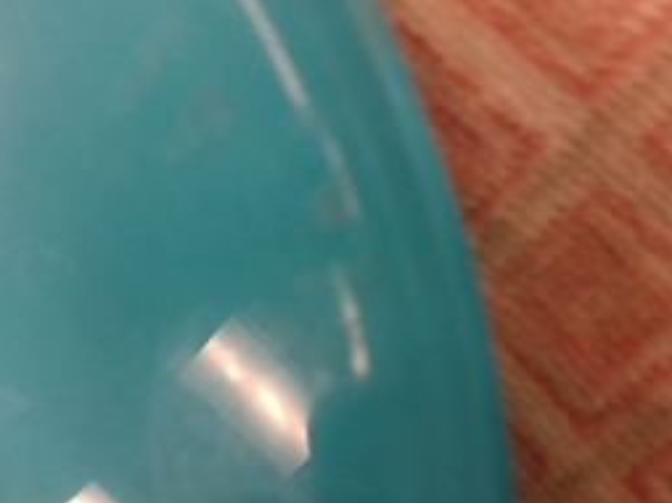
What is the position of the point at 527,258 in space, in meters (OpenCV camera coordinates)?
(0.017, 0.001, 0.071)

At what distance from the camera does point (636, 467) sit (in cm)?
7.1

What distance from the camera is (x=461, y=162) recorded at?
7.1 cm

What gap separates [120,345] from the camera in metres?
0.084

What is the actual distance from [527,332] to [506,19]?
0.027 meters

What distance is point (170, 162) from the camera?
3.05 inches

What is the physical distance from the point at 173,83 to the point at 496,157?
0.030 metres

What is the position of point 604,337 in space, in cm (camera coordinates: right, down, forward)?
(2.3, 0.7, 7.0)

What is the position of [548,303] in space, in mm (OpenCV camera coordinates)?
(19, 5, 71)

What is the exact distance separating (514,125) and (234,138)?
0.083ft

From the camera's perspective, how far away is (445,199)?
0.072 m

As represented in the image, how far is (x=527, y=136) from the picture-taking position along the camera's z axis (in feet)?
0.226

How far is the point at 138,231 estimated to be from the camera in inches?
3.16

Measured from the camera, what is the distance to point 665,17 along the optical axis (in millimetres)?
63

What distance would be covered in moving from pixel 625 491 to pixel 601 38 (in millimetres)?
39

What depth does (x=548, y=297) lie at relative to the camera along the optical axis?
7.1cm
